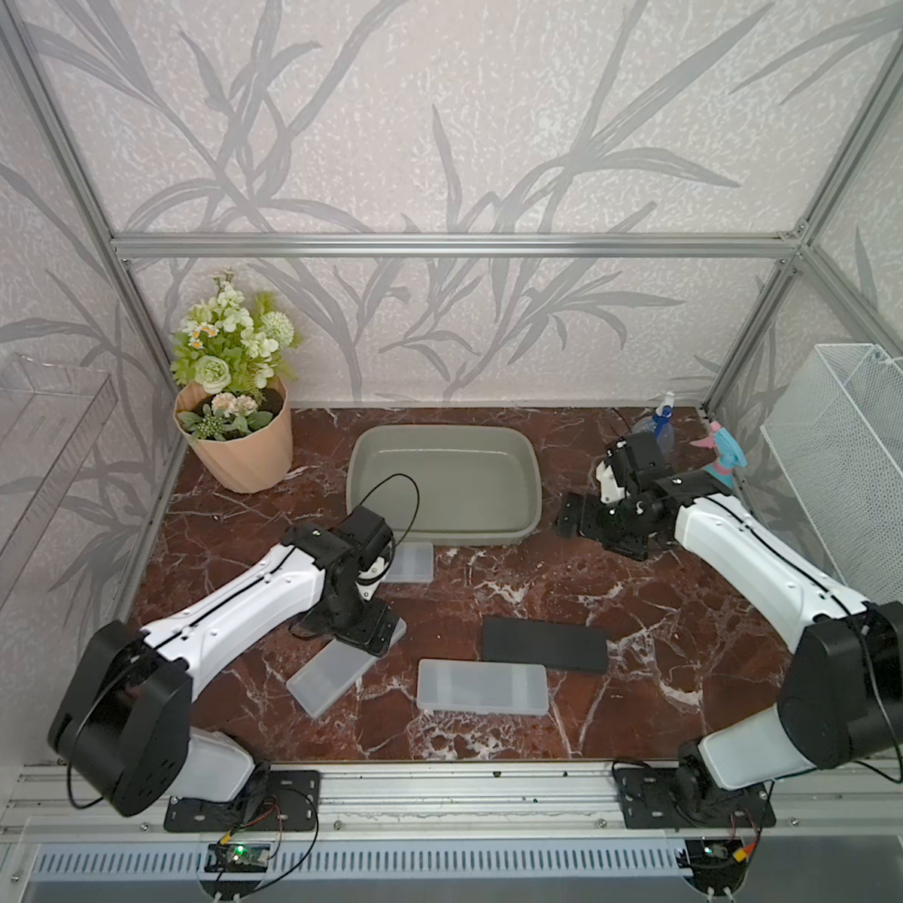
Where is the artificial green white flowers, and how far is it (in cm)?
(229, 351), 91.9 cm
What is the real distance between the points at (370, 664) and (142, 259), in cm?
81.0
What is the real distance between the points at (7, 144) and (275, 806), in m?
0.963
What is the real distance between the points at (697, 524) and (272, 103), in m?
0.812
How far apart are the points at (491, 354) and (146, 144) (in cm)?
70.9
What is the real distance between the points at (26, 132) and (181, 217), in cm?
22.4
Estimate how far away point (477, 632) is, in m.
0.905
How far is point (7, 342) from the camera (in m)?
0.758
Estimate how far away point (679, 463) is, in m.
1.143
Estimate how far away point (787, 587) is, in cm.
49.0
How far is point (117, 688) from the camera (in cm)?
48.0
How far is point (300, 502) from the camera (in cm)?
107.2
